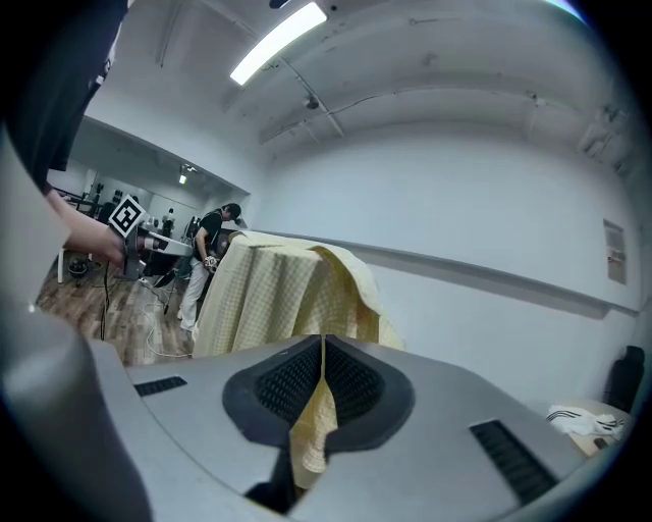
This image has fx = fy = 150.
[request] Which one's nearer, the spot at pixel (412, 153) or the spot at pixel (451, 175)?
[reply] The spot at pixel (451, 175)
[request] Does the spot at pixel (388, 256) fall at a range of less than 3 metres from the camera? (Y/N)
[reply] Y
[request] At what distance from the camera does the spot at pixel (280, 154) appear? Answer in m.
[reply] 2.90 metres
[request] Which sits closer to the camera, the spot at pixel (390, 204) or the spot at pixel (261, 173), in this frame?
[reply] The spot at pixel (390, 204)
